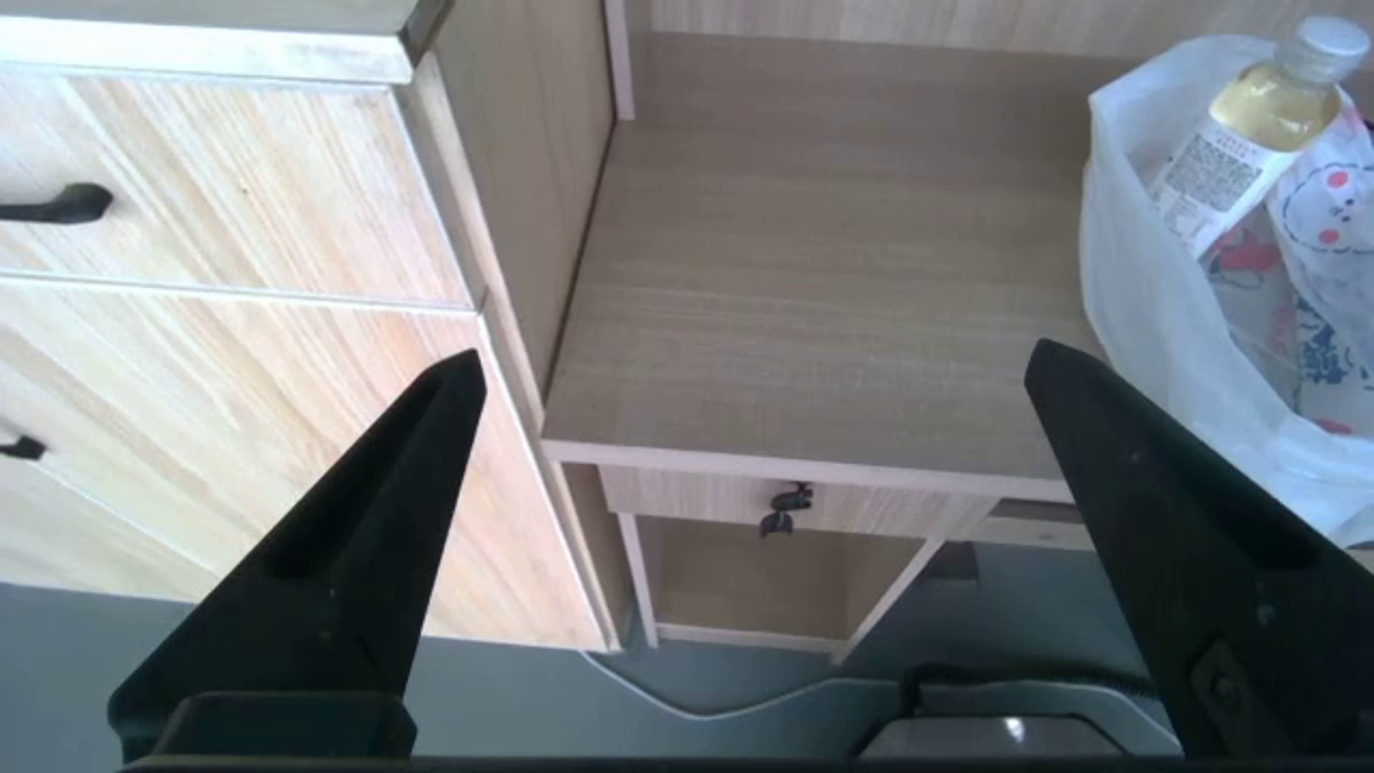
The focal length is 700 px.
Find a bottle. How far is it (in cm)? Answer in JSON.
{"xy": [1276, 106], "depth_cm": 41.1}
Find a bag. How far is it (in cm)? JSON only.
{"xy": [1156, 318], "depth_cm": 40.3}
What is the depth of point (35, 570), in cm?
98.0
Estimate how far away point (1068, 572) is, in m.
1.14
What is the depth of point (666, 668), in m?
1.05
